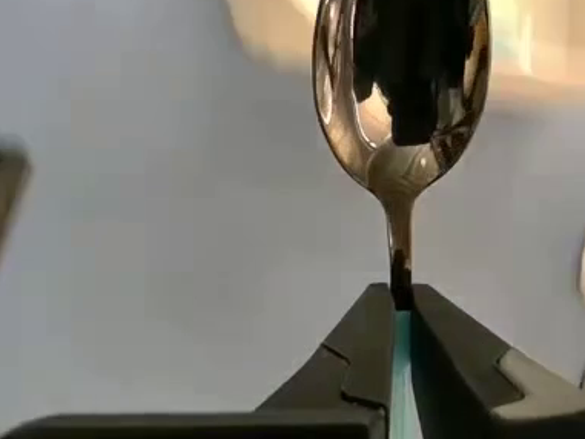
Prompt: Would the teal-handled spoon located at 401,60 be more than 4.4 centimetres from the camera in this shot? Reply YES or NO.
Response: YES

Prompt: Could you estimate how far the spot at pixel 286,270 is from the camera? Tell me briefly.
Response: Close to 22.7 centimetres.

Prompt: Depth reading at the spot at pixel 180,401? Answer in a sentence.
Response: Its depth is about 21.6 centimetres.

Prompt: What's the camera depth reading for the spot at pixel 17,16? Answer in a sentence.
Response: The camera is 22.7 centimetres from the spot at pixel 17,16.

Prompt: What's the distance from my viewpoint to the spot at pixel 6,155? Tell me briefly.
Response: Close to 21.9 centimetres.

